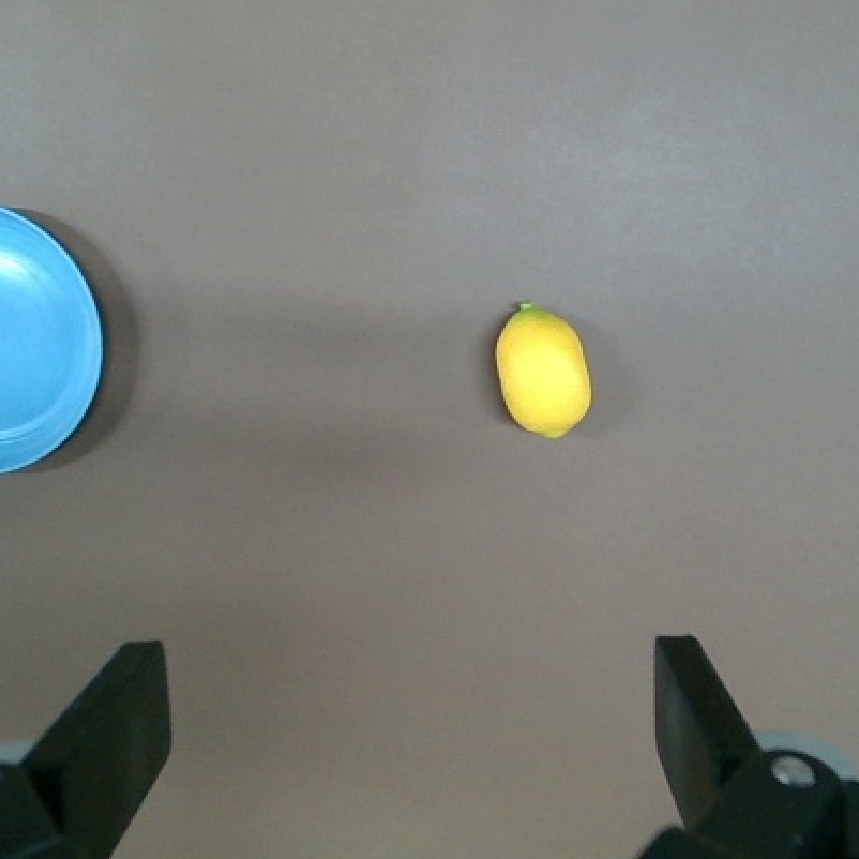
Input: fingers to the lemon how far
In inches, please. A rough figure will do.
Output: 15 inches
